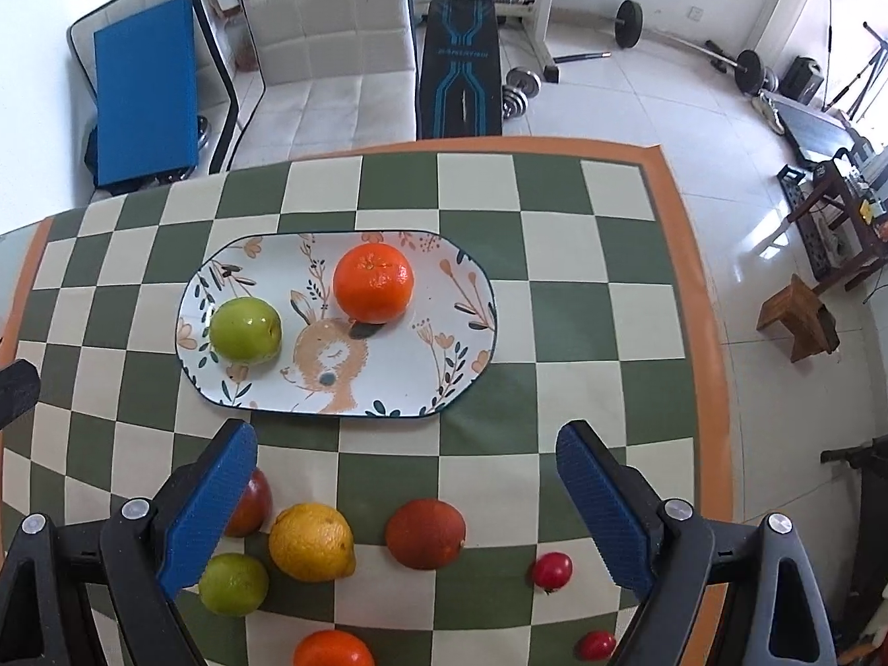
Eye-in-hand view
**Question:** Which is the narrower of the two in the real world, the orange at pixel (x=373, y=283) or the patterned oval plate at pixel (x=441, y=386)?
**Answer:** the orange

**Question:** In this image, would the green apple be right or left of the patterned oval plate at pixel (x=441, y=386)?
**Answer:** left

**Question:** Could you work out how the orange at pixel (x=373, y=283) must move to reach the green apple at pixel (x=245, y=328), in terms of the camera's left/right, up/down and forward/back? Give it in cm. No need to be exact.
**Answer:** left 10 cm; down 3 cm; back 1 cm

